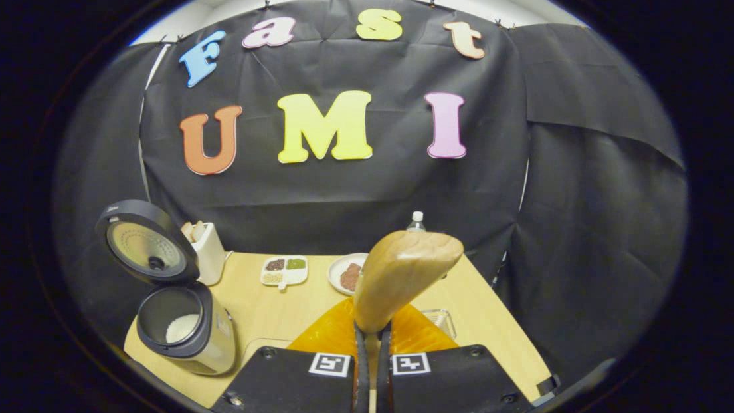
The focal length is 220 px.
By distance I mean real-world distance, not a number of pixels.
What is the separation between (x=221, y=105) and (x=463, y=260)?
3.811ft

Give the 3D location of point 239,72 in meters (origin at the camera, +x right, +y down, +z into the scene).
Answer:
(-0.514, -0.624, 0.570)

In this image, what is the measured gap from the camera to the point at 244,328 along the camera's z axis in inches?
15.37

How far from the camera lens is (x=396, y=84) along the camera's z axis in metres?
0.707

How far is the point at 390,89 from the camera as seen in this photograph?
0.715 m

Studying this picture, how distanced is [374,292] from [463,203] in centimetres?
88.4

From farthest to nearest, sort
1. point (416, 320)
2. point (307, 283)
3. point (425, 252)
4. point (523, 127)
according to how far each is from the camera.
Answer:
1. point (523, 127)
2. point (307, 283)
3. point (416, 320)
4. point (425, 252)

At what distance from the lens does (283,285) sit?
0.561 metres

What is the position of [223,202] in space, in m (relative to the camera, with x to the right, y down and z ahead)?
(-0.596, -0.024, 0.735)

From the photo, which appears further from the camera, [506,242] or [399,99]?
[506,242]

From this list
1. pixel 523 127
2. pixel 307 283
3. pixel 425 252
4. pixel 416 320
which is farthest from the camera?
pixel 523 127

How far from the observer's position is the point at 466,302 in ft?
1.600

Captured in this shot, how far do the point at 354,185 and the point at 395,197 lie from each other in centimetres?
17.0

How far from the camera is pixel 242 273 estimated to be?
606 millimetres

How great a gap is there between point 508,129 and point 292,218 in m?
1.057

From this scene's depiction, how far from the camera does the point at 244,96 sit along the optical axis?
0.625 m

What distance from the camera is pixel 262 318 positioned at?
436 mm

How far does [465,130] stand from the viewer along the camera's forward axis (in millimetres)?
763

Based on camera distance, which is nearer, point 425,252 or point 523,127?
point 425,252

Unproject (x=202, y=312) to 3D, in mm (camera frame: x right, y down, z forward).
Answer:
(-309, 223, 255)

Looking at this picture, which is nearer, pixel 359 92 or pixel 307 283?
pixel 307 283

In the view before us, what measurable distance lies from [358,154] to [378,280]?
0.751 meters

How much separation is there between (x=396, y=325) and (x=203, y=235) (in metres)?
0.701
